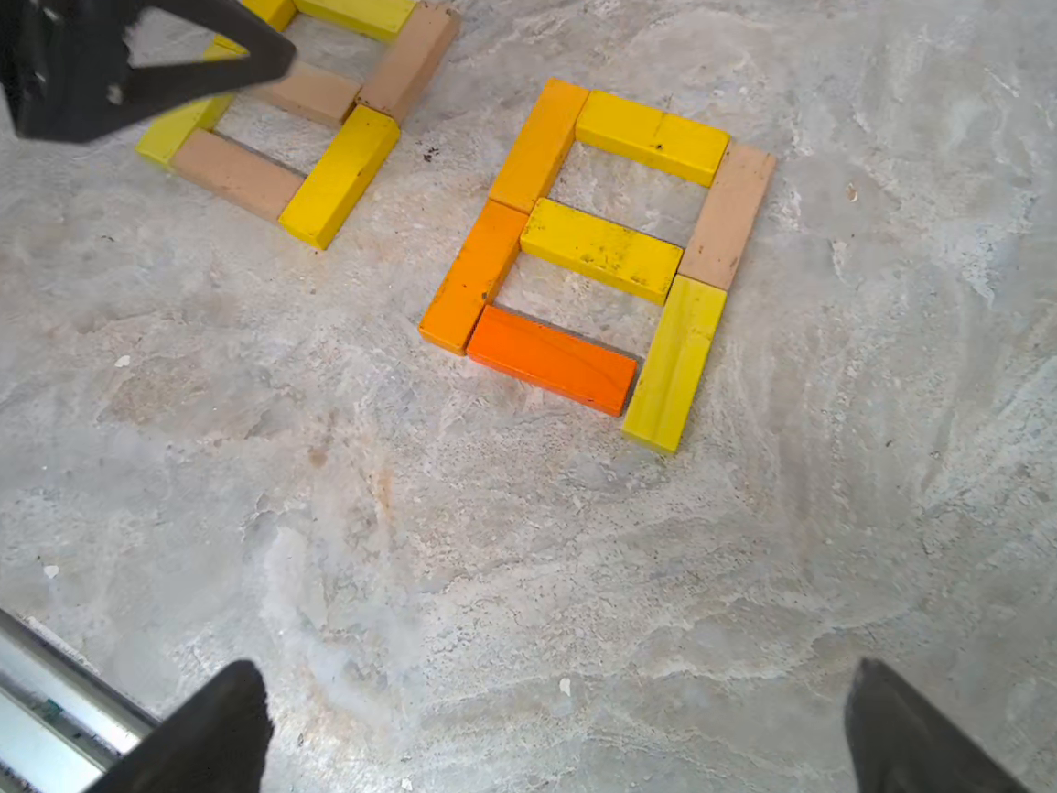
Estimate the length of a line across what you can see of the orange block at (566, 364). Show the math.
Physical span ≈ 8.9 cm
Edge pixels: (475, 329), (628, 389)
Span in the image = √((628 - 475)² + (389 - 329)²) = 164 px
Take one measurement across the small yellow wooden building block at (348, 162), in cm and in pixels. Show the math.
Physical span ≈ 9.1 cm
Edge pixels: (299, 237), (382, 113)
Span in the image = √((382 - 299)² + (237 - 113)²) = 149 px
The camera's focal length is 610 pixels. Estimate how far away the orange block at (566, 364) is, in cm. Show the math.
Distance from the camera = focal length · physical span / span in the image = 610 · 8.9 / 164 = 33.1 cm
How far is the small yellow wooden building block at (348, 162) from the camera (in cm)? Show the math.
Distance from the camera = focal length · physical span / span in the image = 610 · 9.1 / 149 = 37.3 cm
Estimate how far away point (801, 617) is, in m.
0.294
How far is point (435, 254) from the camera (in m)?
0.373
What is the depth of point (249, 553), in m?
0.321
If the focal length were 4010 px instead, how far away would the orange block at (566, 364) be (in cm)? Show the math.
Distance from the camera = focal length · physical span / span in the image = 4010 · 8.9 / 164 = 217.6 cm
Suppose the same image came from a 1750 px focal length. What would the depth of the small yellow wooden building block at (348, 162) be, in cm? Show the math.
Distance from the camera = focal length · physical span / span in the image = 1750 · 9.1 / 149 = 106.9 cm
